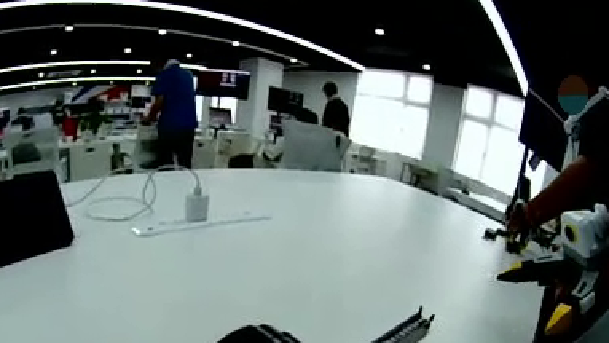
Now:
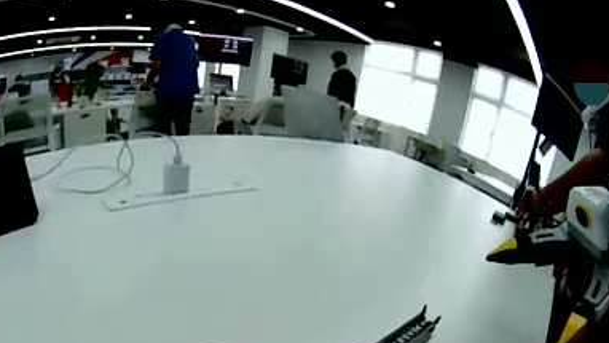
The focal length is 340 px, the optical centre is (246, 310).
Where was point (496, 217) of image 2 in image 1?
[488, 233]
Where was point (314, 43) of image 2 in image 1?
[308, 74]
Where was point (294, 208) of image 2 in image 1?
[302, 232]
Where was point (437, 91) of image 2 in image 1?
[429, 115]
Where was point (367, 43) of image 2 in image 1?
[359, 71]
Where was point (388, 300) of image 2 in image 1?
[389, 305]
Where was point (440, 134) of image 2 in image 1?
[434, 158]
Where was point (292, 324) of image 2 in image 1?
[311, 324]
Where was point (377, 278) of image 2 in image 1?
[379, 288]
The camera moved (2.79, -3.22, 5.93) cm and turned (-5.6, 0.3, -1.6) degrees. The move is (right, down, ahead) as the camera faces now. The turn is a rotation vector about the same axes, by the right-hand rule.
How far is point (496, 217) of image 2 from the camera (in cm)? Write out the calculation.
Same point in image 1: (488, 233)
Lens distortion: too large to triangulate
Depth ≈ 89.2 cm
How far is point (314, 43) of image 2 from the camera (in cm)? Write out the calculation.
Same point in image 1: (308, 74)
Lens distortion: too large to triangulate
Depth ≈ 525.7 cm
